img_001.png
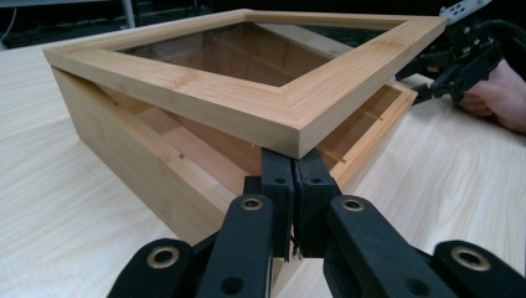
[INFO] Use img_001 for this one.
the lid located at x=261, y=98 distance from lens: 10.0 centimeters
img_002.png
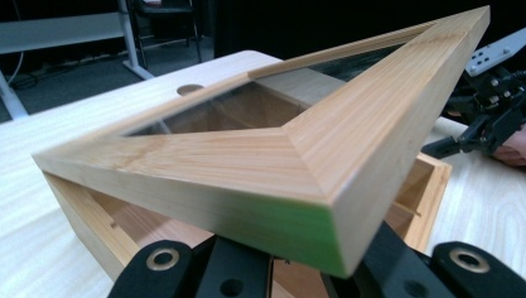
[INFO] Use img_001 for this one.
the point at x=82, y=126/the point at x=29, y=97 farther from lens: The point at x=29, y=97
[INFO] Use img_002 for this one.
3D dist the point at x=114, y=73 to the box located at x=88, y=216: 200.9 centimeters
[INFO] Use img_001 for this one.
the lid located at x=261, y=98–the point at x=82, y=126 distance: 20.0 centimeters
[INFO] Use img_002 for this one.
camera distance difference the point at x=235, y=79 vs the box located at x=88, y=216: 15.2 centimeters
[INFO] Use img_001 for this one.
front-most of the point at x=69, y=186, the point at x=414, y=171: The point at x=69, y=186
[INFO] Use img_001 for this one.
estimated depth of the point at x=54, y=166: 22.7 centimeters
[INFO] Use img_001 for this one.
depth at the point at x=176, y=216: 17.4 centimeters
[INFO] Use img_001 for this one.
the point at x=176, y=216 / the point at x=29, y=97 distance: 25.3 centimeters
